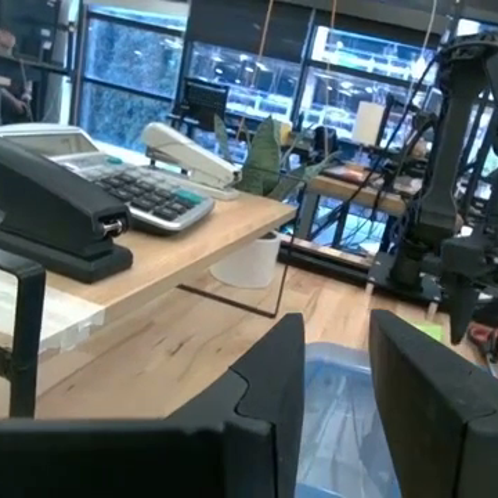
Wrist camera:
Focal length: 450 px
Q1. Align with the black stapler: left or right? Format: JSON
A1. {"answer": "left"}

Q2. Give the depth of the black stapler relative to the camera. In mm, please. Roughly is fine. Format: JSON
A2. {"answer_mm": 224}

